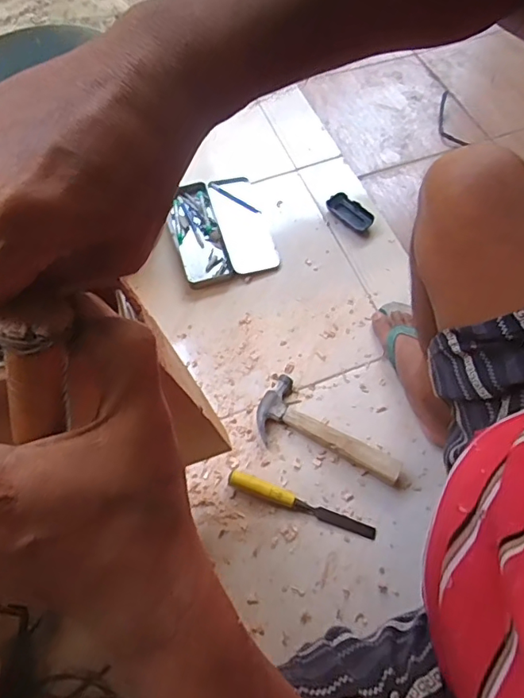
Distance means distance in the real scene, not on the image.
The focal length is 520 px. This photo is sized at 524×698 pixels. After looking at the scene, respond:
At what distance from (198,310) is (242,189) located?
1.040ft

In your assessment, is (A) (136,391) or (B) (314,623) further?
(B) (314,623)

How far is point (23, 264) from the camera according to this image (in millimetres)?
184

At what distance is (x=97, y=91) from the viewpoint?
0.601ft

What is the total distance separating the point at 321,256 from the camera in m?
1.055

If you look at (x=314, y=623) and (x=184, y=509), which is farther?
(x=314, y=623)

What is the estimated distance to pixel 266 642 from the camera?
773 millimetres

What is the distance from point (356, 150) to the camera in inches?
48.54

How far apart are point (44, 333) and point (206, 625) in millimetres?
138

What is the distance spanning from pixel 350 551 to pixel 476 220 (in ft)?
1.808

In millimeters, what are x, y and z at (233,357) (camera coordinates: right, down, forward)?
(-51, 13, 963)

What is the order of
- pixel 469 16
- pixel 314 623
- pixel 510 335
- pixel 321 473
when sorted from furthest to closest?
1. pixel 321 473
2. pixel 314 623
3. pixel 510 335
4. pixel 469 16

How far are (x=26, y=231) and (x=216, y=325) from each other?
2.671ft

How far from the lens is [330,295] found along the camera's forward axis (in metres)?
1.010

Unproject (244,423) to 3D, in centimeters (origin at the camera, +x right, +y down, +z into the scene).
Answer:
(-2.9, 12.5, 91.0)

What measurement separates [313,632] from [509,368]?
49.2 cm

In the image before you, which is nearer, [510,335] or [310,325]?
[510,335]

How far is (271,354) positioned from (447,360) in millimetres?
425

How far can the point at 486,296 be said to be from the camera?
53.2 cm

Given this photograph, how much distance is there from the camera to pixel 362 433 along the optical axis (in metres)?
0.906

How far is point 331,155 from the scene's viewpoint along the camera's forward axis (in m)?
1.197

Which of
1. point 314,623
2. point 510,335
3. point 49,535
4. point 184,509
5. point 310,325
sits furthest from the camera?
point 310,325

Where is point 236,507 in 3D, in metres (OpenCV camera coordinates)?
(-0.039, 0.246, 0.856)
